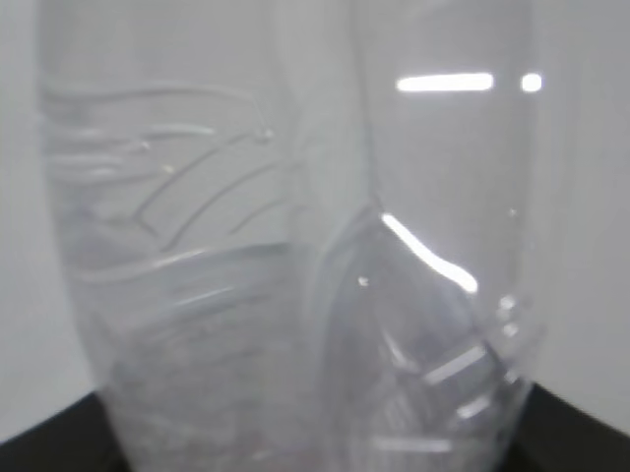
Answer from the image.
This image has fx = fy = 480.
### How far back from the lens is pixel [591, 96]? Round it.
32 centimetres

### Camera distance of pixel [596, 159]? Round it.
31 centimetres

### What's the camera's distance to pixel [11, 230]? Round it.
31 centimetres

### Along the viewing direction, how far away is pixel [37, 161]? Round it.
34 centimetres

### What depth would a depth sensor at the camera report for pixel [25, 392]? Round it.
32 centimetres

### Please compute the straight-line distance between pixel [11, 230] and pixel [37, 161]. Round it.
5 centimetres

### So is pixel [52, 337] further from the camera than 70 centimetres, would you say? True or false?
false

